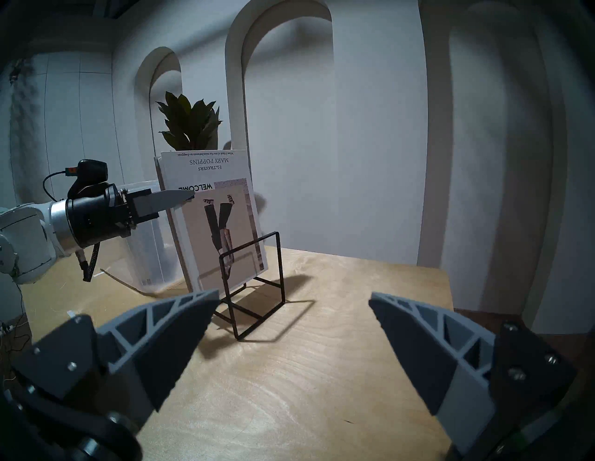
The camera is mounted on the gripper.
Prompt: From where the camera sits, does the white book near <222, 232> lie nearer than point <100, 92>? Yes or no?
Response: Yes

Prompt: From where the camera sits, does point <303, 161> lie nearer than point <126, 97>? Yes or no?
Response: Yes

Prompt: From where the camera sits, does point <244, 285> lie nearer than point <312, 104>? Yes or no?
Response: Yes

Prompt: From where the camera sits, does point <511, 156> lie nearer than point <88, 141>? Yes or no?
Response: Yes

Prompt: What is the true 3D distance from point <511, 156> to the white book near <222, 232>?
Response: I get 1.58 m.

